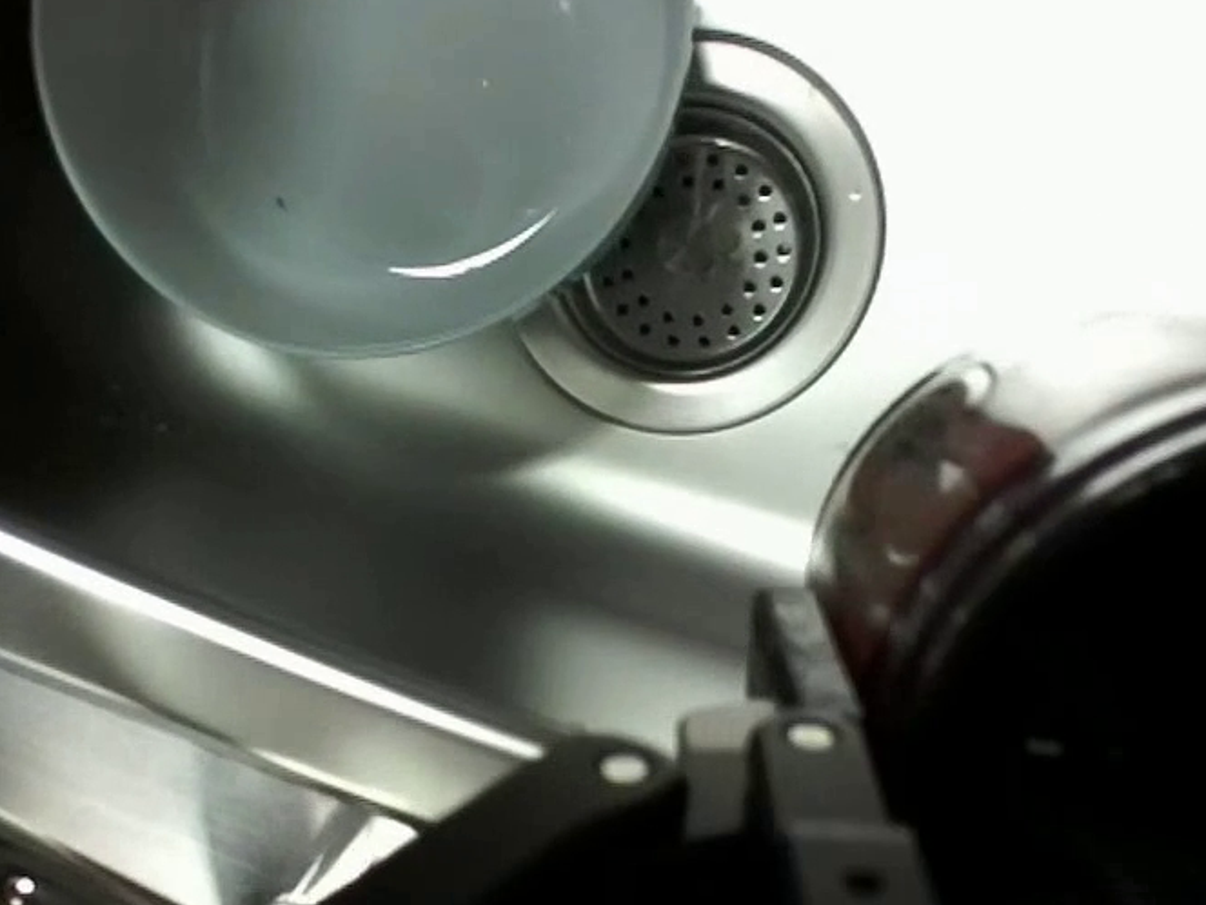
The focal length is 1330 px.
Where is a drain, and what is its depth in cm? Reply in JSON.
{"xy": [687, 300], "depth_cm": 40.1}
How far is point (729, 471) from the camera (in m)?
0.403
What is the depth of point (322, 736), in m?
0.275
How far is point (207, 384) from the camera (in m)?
0.417
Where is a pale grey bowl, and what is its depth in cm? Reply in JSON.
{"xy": [356, 88], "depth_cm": 41.2}
